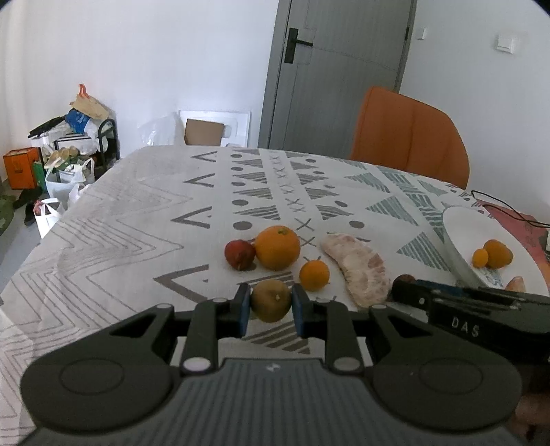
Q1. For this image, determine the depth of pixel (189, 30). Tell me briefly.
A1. The distance from the camera to pixel (189, 30) is 1137 mm.

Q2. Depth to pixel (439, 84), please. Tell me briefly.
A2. The range from the camera to pixel (439, 84) is 1029 mm.

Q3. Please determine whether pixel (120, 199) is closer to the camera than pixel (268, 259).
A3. nope

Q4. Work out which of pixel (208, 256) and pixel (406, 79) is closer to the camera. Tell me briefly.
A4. The nearer to the camera, of pixel (208, 256) and pixel (406, 79), is pixel (208, 256).

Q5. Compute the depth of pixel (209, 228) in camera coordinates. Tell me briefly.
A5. From where the picture was taken, pixel (209, 228) is about 248 mm away.

